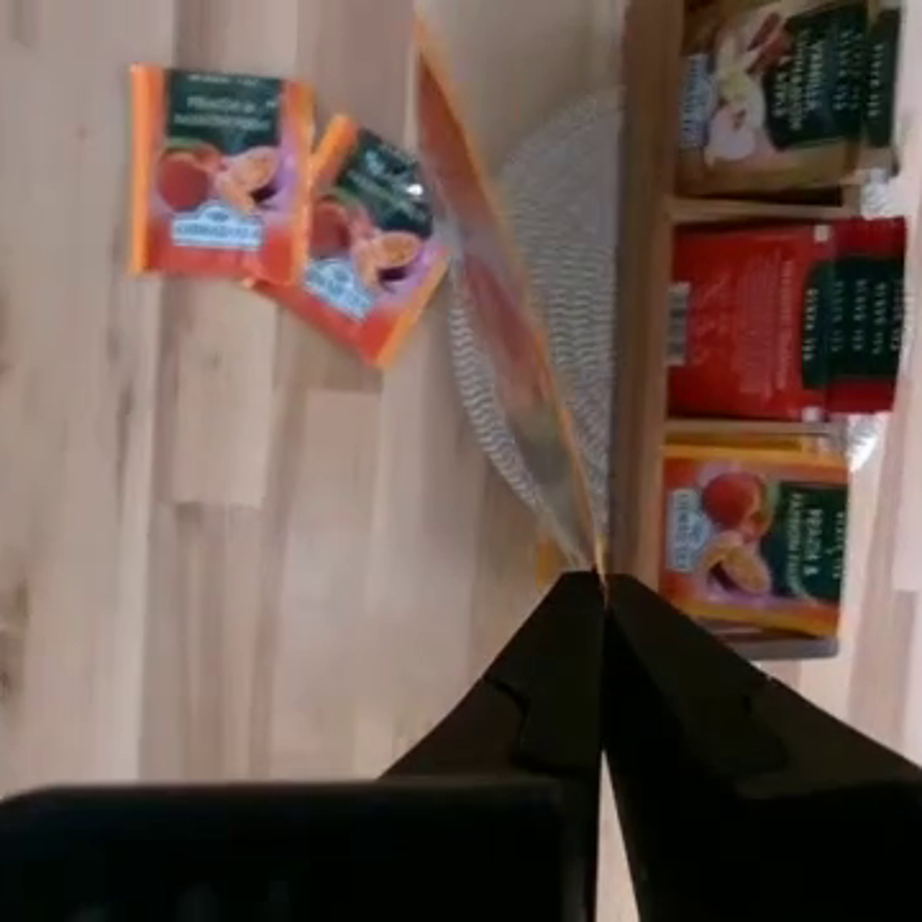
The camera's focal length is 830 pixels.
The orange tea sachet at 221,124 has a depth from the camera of 31.1 centimetres.
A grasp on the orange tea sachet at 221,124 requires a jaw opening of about 6.3 centimetres.
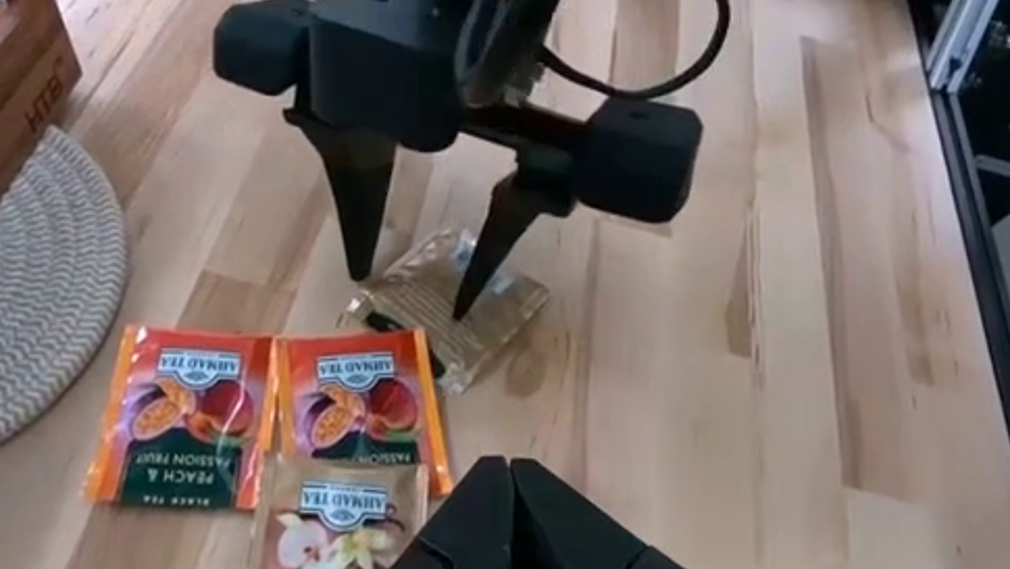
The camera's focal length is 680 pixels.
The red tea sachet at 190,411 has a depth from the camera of 26.8 centimetres.
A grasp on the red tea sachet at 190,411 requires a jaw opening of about 6.4 centimetres.
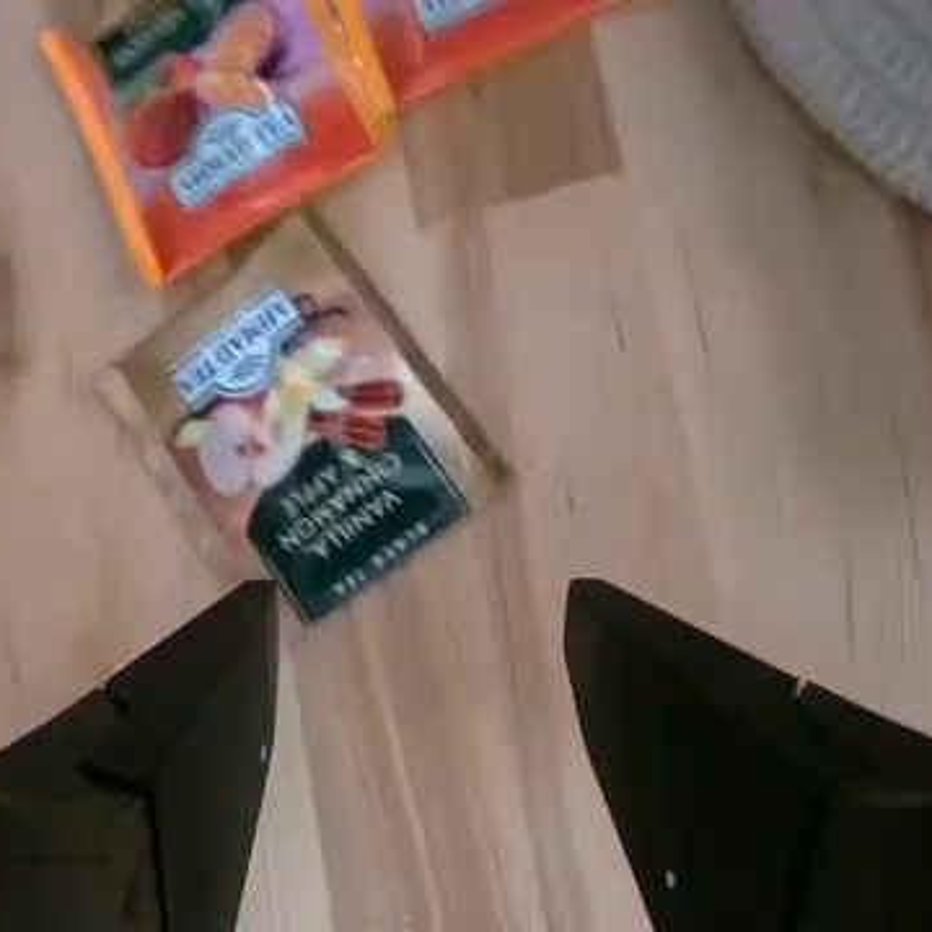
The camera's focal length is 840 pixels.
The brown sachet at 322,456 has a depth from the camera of 18.0 centimetres.
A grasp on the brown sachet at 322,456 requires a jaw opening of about 6.4 centimetres.
